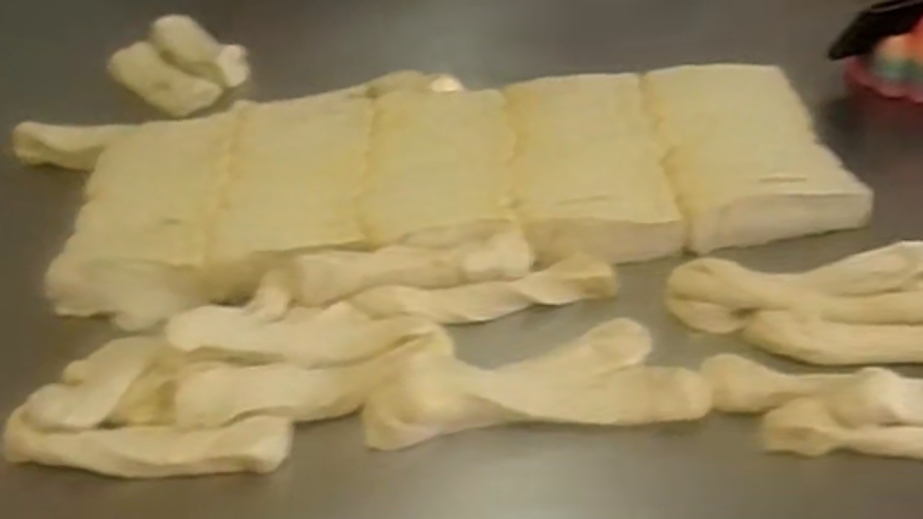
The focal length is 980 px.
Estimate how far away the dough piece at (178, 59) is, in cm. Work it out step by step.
Opposite edges: (108, 62), (250, 72)
Real size ≈ 12.8 cm
Apparent size = √((250 − 108)² + (72 − 62)²) = 142 px
Distance from the camera = focal length × real size ÷ apparent size = 980 × 12.8 ÷ 142 = 88.3 cm
